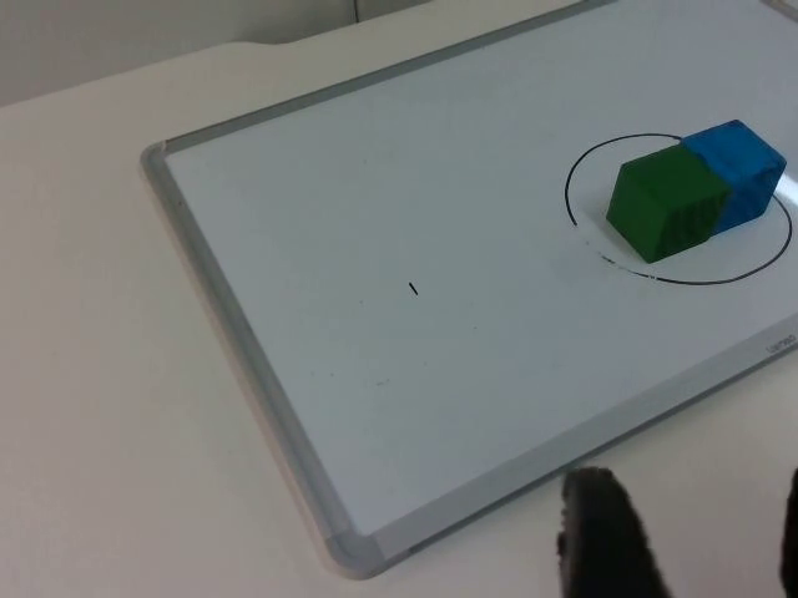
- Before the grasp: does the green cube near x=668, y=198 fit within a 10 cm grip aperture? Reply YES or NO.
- YES.
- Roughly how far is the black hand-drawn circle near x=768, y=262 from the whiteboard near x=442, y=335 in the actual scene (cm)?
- 22.5 cm.
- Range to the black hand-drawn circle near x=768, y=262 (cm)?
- 51.3 cm.
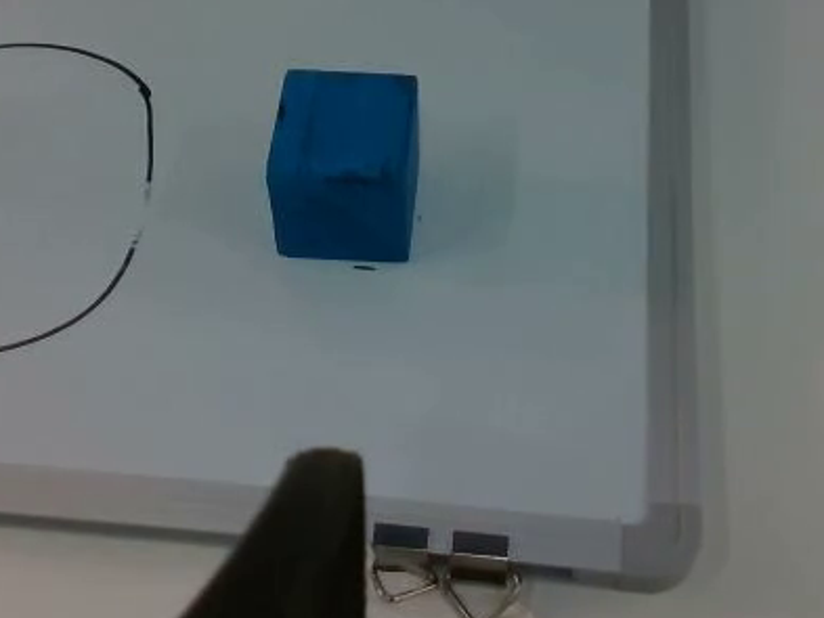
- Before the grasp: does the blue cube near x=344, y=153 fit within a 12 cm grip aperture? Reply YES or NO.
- YES.
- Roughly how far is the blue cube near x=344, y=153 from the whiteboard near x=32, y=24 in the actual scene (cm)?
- 20.3 cm.
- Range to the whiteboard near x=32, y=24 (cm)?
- 57.1 cm.
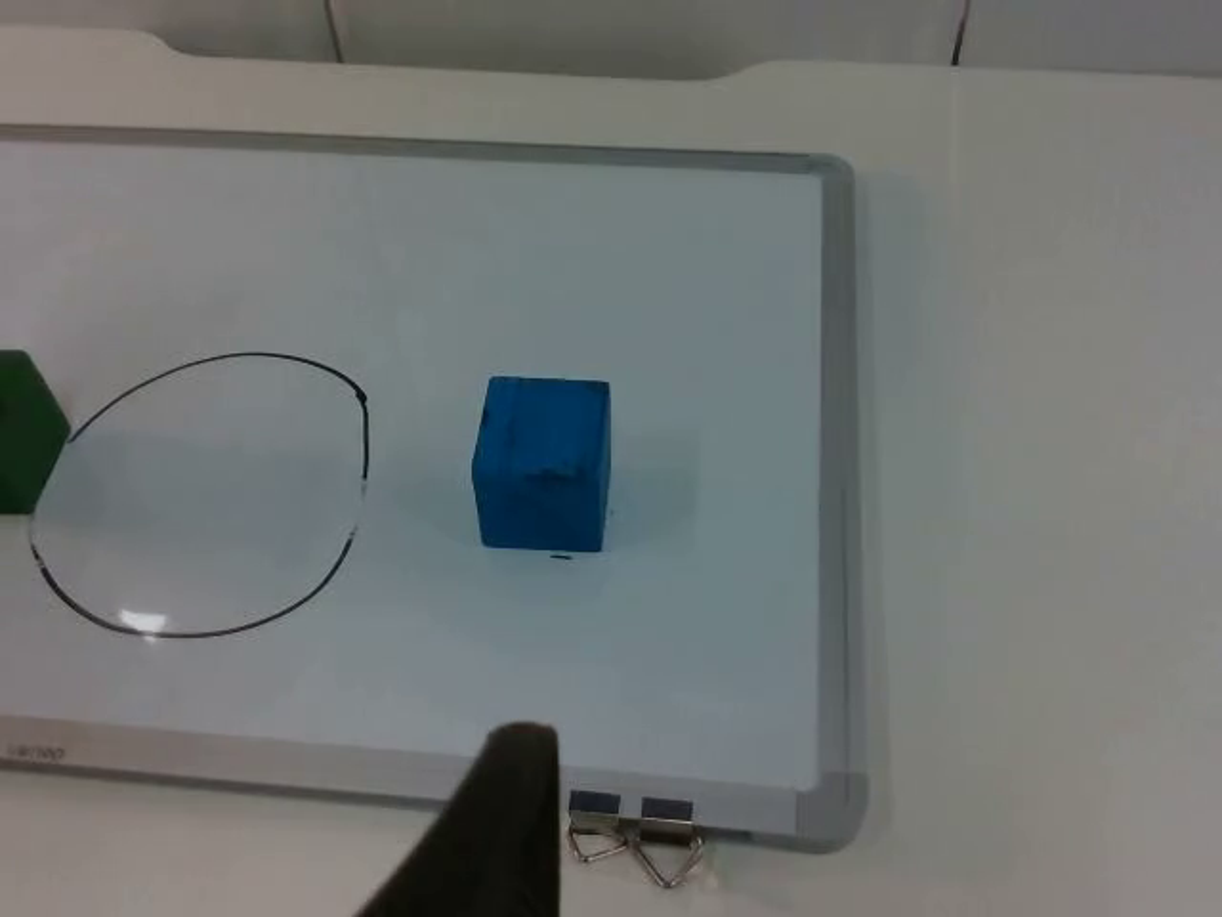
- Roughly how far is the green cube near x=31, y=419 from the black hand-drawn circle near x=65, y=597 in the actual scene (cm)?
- 8.1 cm.
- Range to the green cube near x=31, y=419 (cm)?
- 49.7 cm.
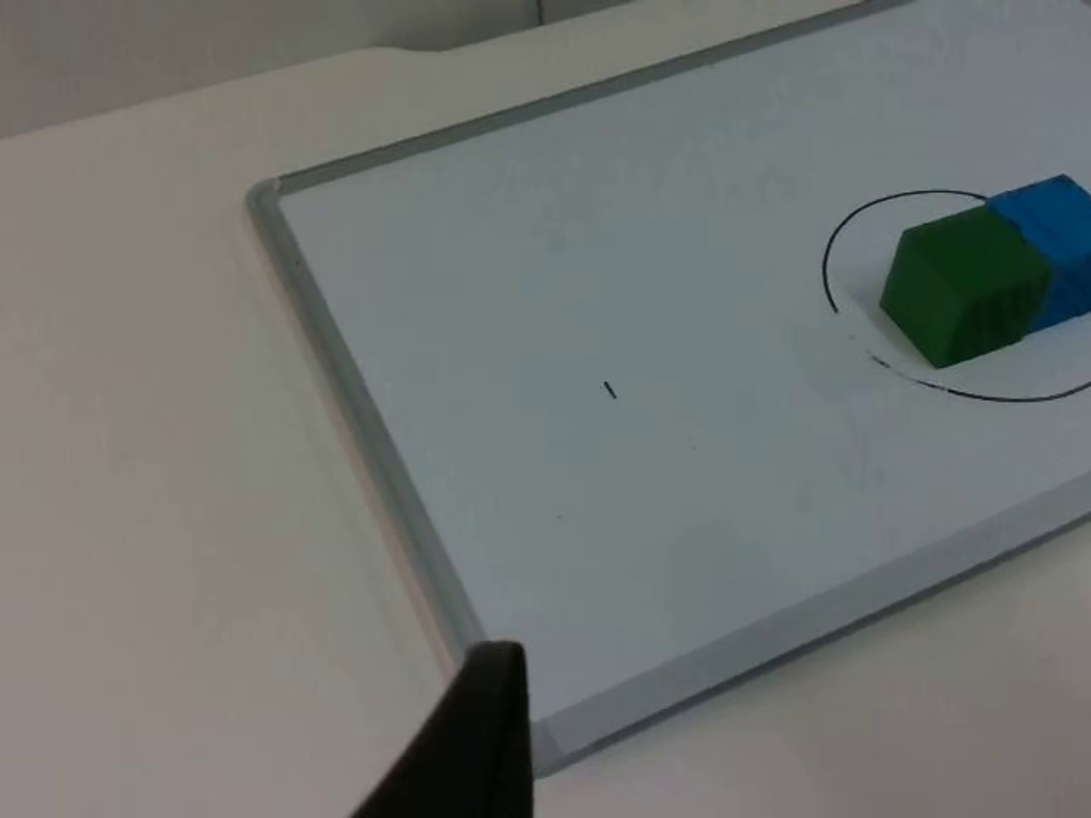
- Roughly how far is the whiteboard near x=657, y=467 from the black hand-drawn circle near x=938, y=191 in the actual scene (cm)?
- 25.9 cm.
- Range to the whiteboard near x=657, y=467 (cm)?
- 47.9 cm.
